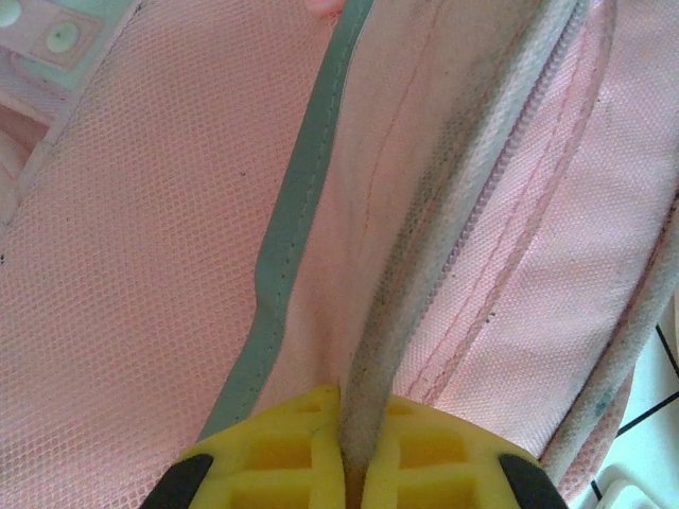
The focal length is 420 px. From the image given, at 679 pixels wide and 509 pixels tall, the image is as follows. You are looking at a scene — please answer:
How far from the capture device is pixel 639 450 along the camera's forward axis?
29.5 cm

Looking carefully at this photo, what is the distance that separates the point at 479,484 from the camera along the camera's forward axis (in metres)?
0.058

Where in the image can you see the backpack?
(138, 265)

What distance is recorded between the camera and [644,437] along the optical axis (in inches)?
11.67

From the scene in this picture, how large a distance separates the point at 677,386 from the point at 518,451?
33.2cm

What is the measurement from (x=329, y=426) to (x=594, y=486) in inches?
11.90

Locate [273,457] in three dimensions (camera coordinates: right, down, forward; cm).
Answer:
(-1.1, 3.4, 7.0)

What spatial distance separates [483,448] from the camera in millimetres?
66

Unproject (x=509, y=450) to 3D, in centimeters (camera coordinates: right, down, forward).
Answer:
(2.7, 3.1, 6.6)

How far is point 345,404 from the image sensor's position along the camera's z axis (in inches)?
2.79

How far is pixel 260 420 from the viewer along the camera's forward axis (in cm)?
7.5

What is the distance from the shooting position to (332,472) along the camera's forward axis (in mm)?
60

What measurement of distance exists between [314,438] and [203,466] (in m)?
0.018

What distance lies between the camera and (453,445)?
0.069 metres
